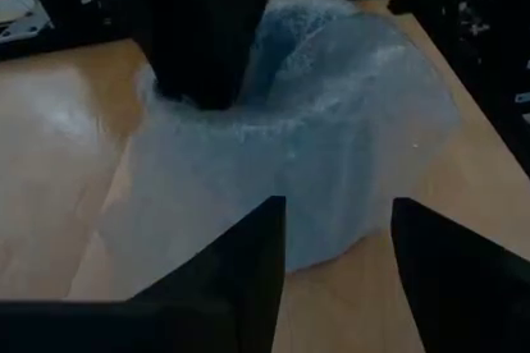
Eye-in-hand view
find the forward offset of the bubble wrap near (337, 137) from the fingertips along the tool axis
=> Looks like 4.2 cm.
